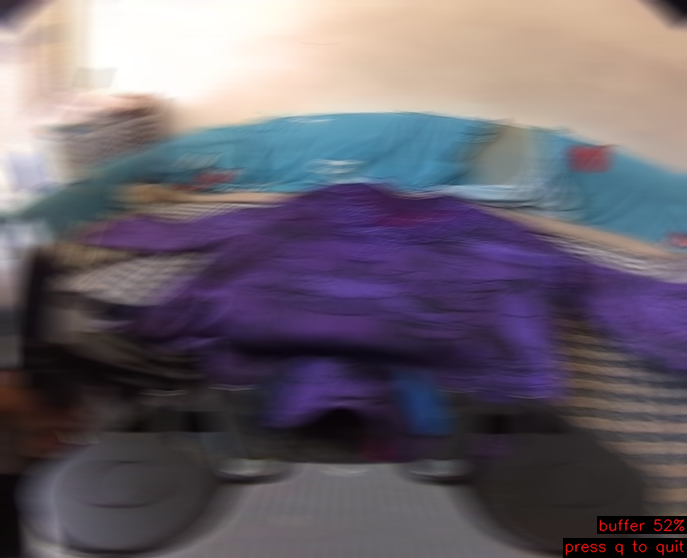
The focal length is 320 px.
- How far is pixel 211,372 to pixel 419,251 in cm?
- Approximately 27.0 cm.
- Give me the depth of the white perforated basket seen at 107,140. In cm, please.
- Approximately 65.6 cm.
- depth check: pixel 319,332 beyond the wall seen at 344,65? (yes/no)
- No.
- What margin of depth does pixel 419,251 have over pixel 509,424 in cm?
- Approximately 30.1 cm.
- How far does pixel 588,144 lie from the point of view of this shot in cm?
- Approximately 40.0 cm.
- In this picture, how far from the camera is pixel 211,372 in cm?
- Approximately 22.8 cm.
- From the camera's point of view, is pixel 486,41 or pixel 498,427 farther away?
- Pixel 486,41.
